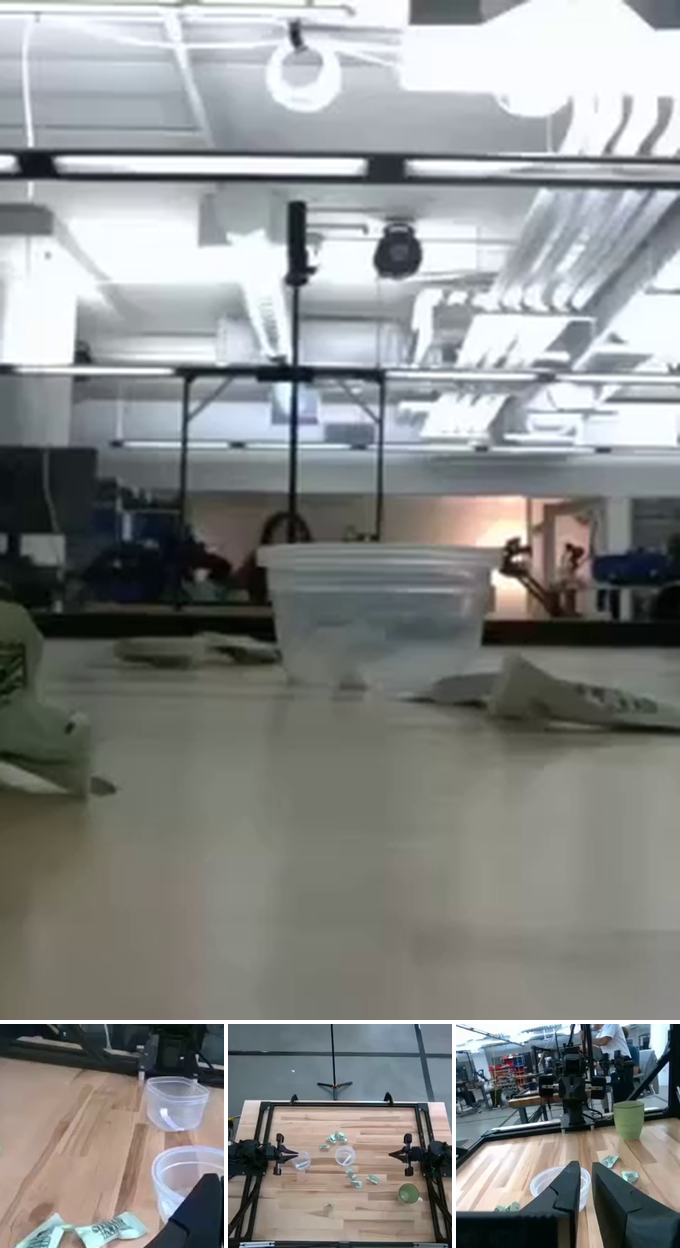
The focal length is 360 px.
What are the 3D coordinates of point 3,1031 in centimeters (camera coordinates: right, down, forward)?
(-22.0, -22.0, 81.2)

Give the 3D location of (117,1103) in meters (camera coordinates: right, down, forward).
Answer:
(0.012, -0.054, 0.614)

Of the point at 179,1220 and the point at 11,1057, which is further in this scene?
the point at 11,1057

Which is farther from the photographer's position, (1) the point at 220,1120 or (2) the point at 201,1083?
(2) the point at 201,1083

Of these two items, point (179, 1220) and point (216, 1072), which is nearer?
point (179, 1220)

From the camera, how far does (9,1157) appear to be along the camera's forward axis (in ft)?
1.47

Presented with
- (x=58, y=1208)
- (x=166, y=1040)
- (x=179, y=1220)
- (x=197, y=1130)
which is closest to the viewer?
(x=179, y=1220)

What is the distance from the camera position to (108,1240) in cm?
32.7

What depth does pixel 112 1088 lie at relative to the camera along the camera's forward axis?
2.224 ft

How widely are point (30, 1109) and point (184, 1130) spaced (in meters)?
0.23

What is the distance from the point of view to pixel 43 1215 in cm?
35.8

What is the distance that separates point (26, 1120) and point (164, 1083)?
0.21m

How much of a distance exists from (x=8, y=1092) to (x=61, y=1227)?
0.35 m

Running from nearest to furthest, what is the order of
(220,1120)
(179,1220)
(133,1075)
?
(179,1220) < (220,1120) < (133,1075)

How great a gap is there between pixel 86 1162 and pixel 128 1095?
23.7cm

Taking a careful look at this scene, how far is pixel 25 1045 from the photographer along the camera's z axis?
0.81 metres

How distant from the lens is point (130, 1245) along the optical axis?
0.33 m

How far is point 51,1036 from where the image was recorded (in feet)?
2.99

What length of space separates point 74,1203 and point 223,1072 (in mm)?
537

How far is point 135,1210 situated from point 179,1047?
0.43 metres

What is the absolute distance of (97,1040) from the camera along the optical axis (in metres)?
0.84

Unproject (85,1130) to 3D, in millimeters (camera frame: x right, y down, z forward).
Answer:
(-34, -8, 518)

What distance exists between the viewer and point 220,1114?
603 mm
